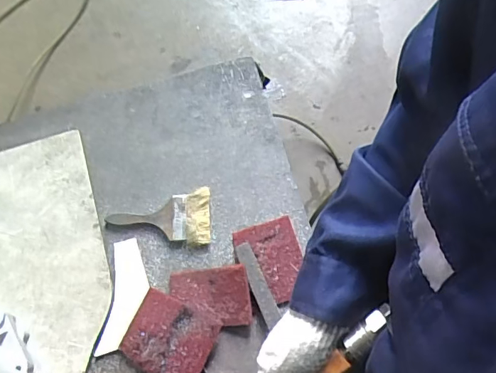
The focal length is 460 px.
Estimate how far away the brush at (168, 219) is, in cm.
90.3
